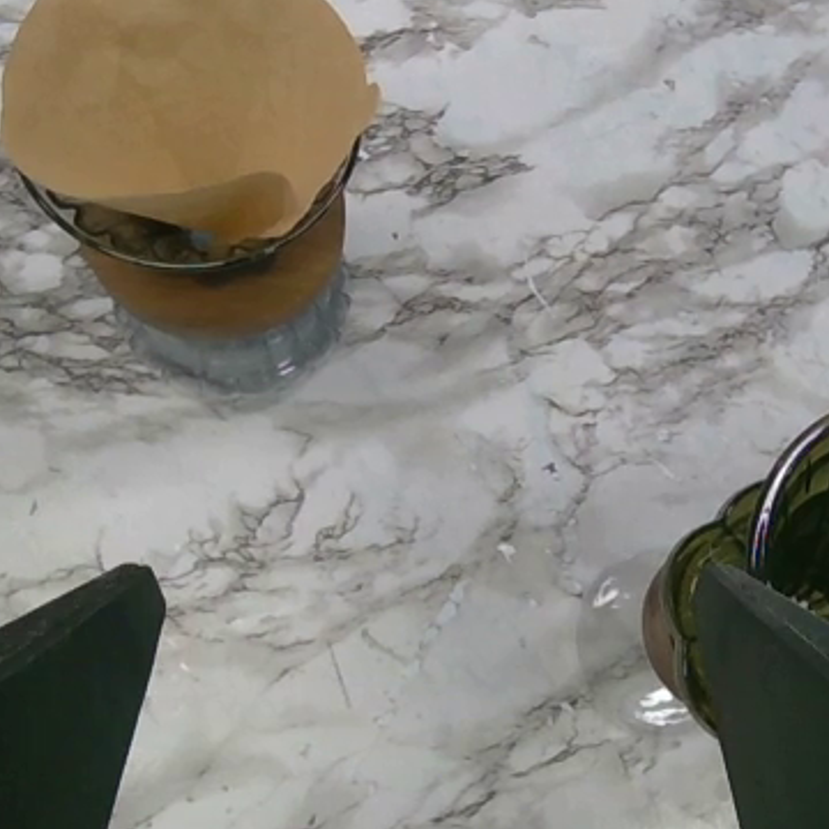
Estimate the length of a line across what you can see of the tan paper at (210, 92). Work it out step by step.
Physical size ≈ 10.7 cm
Edges: (17, 37), (357, 135)
Size in pixels = sqrt((357 - 17)^2 + (135 - 37)^2) = 354 px
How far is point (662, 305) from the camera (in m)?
0.48
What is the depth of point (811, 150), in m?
0.52
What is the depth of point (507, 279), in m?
0.47
